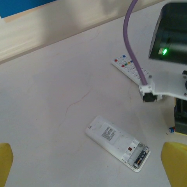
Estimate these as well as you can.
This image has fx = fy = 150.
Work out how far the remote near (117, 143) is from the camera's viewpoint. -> 0.300 m.
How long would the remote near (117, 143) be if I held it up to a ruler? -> 0.129 m.
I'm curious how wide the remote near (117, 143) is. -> 0.051 m.
